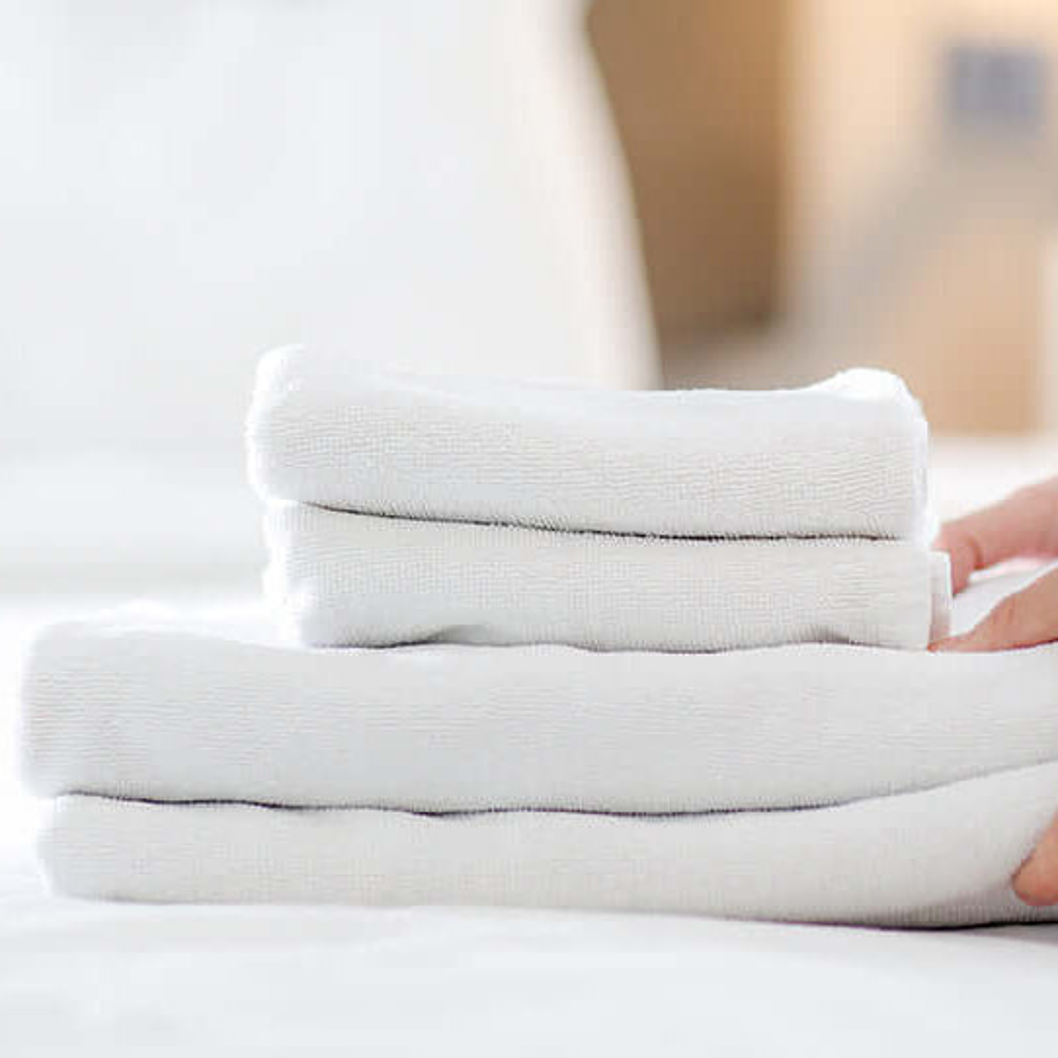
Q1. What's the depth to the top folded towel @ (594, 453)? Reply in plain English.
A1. 884 millimeters.

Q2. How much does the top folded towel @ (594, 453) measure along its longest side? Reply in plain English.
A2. Approximately 230 millimeters.

